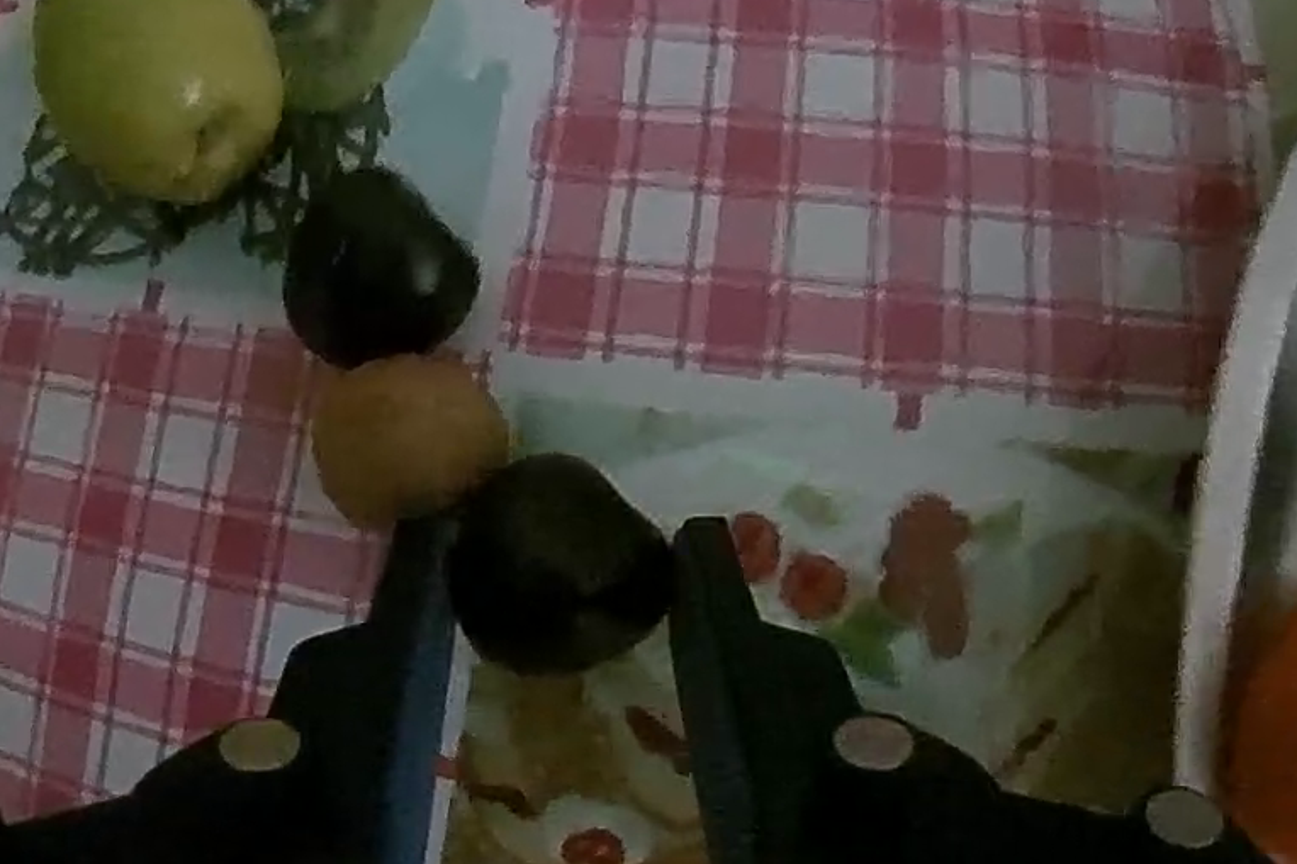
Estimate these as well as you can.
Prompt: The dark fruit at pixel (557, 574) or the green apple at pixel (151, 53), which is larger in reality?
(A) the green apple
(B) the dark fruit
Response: A

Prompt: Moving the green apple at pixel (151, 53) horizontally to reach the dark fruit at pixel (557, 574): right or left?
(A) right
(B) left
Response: A

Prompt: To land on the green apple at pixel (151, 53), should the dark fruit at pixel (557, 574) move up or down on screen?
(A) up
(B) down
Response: A

